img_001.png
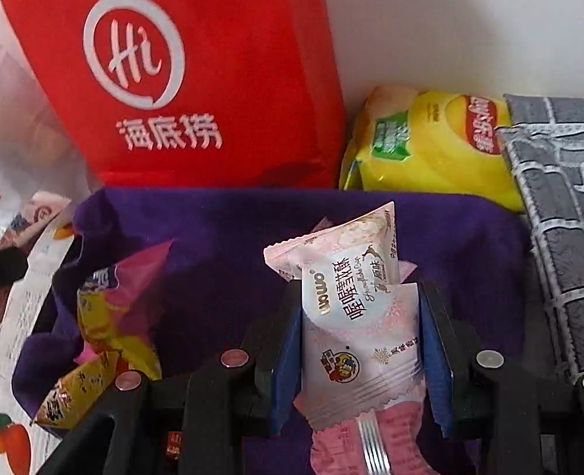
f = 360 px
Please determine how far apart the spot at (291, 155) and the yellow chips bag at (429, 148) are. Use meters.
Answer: 0.098 metres
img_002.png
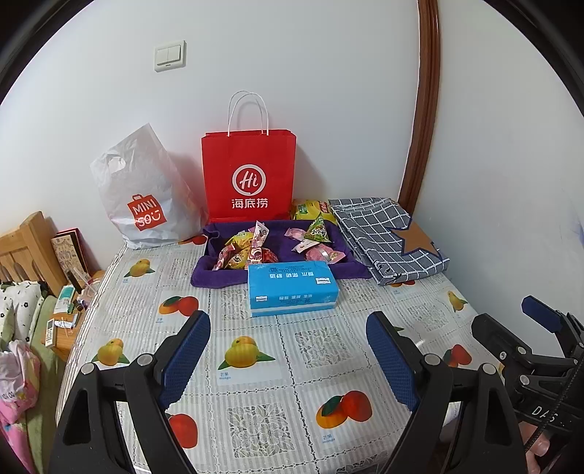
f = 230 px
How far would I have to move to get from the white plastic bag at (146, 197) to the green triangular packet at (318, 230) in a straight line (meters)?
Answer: 0.421 metres
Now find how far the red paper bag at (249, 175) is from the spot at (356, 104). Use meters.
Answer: 0.398 metres
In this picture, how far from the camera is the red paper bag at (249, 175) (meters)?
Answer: 0.523 metres
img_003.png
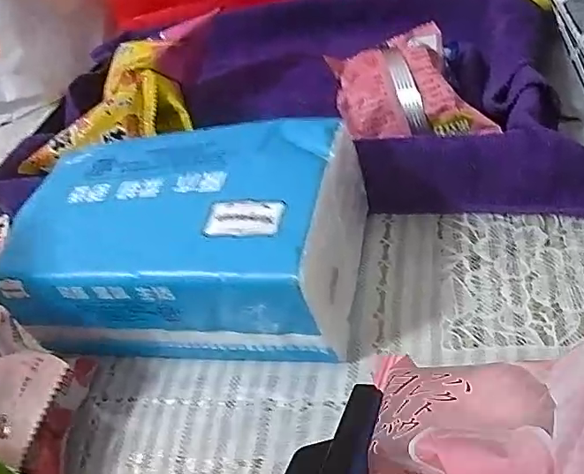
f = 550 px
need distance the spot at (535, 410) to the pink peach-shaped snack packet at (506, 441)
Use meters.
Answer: 0.008 metres
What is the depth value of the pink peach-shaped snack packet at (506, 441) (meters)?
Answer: 0.082 metres
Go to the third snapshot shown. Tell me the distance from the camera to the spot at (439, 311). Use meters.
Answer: 0.202 metres
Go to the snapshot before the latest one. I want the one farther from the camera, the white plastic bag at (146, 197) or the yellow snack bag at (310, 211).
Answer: The yellow snack bag
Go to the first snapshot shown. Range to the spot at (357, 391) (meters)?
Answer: 0.099 metres
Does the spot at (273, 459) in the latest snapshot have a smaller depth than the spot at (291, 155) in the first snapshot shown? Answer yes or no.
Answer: Yes
